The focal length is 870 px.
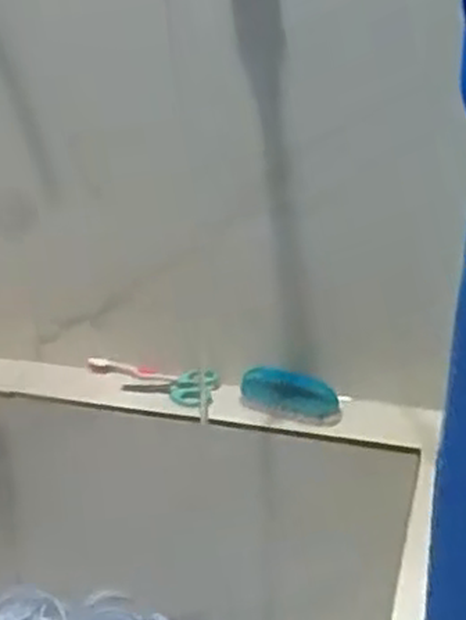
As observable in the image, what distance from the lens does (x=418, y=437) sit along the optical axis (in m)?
0.987

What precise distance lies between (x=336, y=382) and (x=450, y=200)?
0.295 meters

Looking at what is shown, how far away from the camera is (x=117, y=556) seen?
1191 mm

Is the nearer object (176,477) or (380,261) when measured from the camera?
(380,261)

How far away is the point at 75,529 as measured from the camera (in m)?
1.190

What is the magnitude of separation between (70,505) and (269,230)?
0.492 m

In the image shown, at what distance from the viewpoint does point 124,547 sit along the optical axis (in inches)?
46.76

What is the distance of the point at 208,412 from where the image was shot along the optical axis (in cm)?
107.2

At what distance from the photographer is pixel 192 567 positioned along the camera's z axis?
118.2 cm

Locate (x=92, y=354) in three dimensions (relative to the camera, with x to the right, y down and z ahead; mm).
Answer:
(-194, 61, 1187)

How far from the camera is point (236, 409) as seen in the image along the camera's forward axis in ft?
3.511

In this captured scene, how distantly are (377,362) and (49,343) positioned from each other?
44.6cm

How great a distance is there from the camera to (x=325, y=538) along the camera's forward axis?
111.1cm

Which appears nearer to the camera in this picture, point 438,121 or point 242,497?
point 438,121

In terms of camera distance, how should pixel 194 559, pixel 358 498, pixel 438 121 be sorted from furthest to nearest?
1. pixel 194 559
2. pixel 358 498
3. pixel 438 121

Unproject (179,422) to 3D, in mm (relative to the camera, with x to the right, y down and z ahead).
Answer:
(-66, 139, 1061)

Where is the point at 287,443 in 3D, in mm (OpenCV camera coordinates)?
(65, 159, 1033)

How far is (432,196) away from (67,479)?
0.607 metres

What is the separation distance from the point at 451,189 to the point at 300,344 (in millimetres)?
286

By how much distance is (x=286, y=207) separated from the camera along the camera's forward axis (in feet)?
3.047

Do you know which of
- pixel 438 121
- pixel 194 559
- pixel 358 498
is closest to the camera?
pixel 438 121

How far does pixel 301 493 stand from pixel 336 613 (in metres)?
0.204

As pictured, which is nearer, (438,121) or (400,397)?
(438,121)
